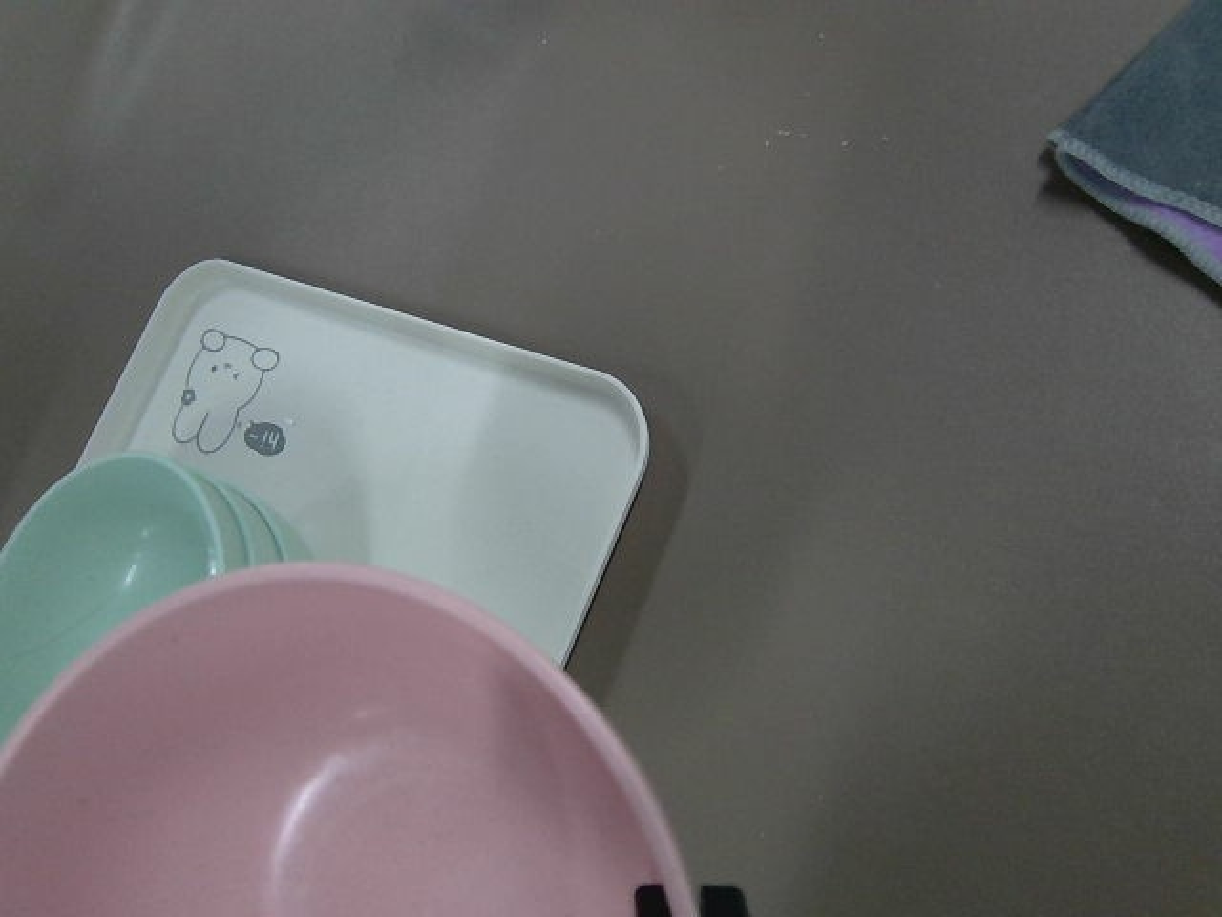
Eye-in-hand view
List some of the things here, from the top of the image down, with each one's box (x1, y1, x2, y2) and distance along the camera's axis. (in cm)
1. gray cloth: [1050, 0, 1222, 283]; 31.7 cm
2. white rectangular tray: [82, 260, 647, 663]; 38.7 cm
3. mint green bowl: [0, 453, 250, 739]; 38.0 cm
4. mint green bowl: [241, 495, 313, 560]; 36.0 cm

